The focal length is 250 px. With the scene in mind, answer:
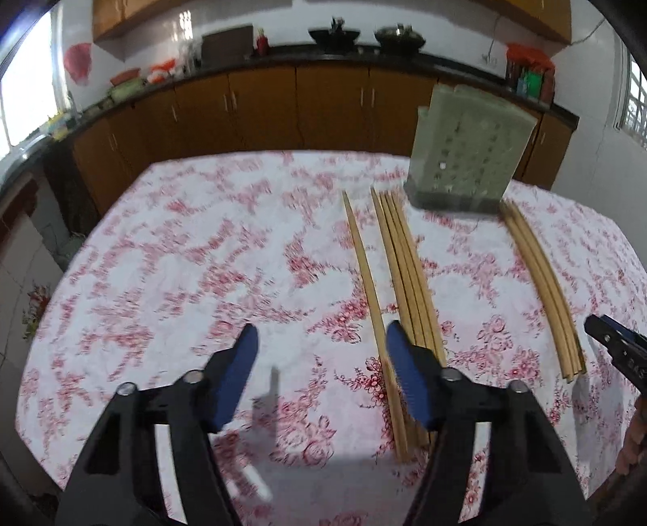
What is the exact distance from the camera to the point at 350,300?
0.612 feet

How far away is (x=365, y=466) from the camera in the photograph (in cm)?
10.7

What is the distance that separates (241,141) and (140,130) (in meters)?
0.798

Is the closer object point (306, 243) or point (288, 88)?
point (306, 243)

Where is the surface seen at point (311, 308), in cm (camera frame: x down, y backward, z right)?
(3.4, -18.2, -0.8)

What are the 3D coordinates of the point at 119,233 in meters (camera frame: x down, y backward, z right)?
(-0.037, -0.241, -0.261)

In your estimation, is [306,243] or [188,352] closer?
[188,352]

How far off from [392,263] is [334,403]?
12.3 centimetres

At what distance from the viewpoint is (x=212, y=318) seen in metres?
0.173

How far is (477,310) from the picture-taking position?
0.176 meters

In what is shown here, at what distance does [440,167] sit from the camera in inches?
8.84

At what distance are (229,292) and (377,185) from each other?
21.5 centimetres

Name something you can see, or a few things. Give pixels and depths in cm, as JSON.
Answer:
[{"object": "green perforated utensil holder", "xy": [465, 153], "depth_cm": 20.8}, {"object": "floral tablecloth", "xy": [202, 263], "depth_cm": 21.0}]

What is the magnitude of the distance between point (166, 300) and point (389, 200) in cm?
24.8

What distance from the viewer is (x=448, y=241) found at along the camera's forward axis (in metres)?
0.231

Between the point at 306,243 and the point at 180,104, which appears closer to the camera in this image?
the point at 306,243

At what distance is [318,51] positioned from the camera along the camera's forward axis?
1.096 meters

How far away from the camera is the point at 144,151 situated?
4.263 feet
